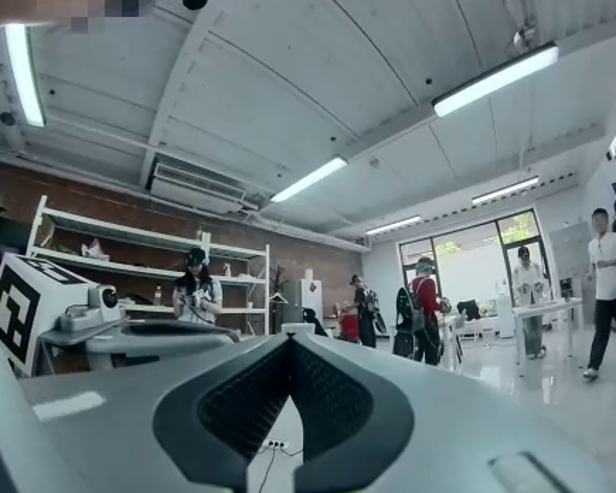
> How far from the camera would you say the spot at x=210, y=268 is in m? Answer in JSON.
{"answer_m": 3.13}
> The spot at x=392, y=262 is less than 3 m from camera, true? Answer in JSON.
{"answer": false}
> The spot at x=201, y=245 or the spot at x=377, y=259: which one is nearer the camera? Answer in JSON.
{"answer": "spot at x=201, y=245"}
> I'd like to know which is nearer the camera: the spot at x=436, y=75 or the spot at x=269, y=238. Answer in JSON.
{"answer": "spot at x=436, y=75"}
